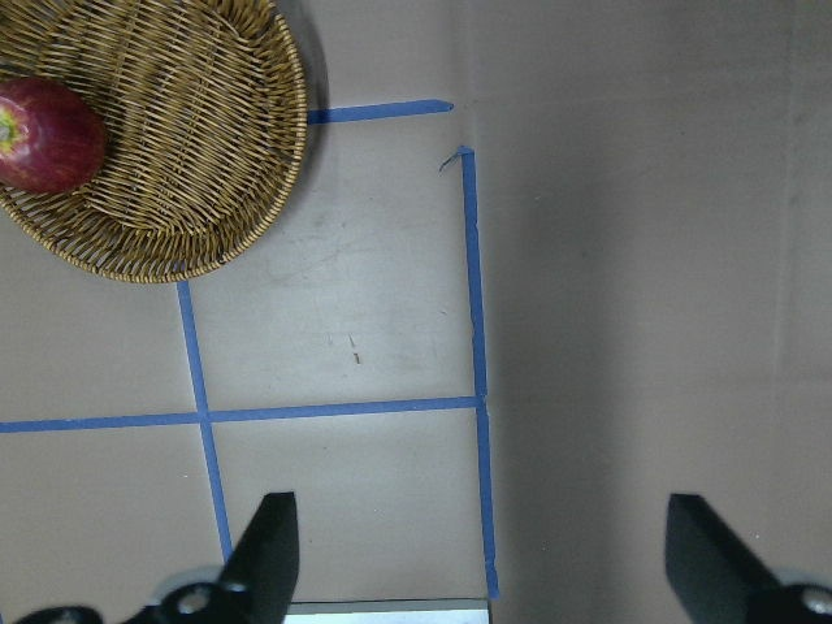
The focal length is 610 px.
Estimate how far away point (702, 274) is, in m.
0.476
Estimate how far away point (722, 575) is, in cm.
11.1
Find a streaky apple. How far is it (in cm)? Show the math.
Location: (53, 137)
Edges: (53, 79), (53, 193)
Size in the image = 193 - 79 = 114 px
Actual size ≈ 7.6 cm
Distance from the camera = focal length * actual size / size in the image = 610 * 7.6 / 114 = 40.7 cm
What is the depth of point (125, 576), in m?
0.574
